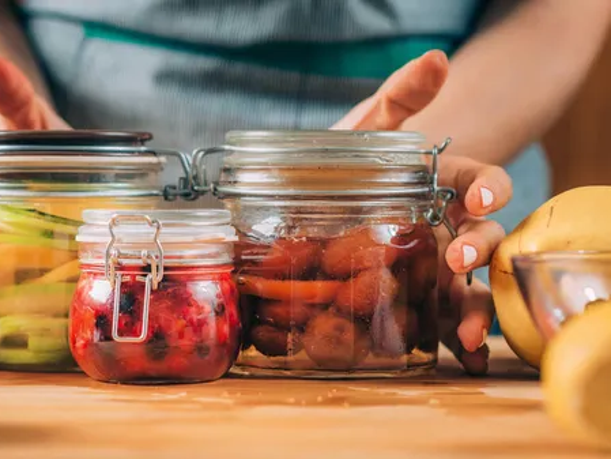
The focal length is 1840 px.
Prompt: Now determine: point [291, 226] or point [577, 41], which is farther from the camera?
Response: point [577, 41]

Prompt: Range to the tall glass jar seen at [334, 251]?
Response: 88 cm

Prompt: Tell me how far into the scene point [272, 240] sits, measured from the camera.
Response: 89 cm

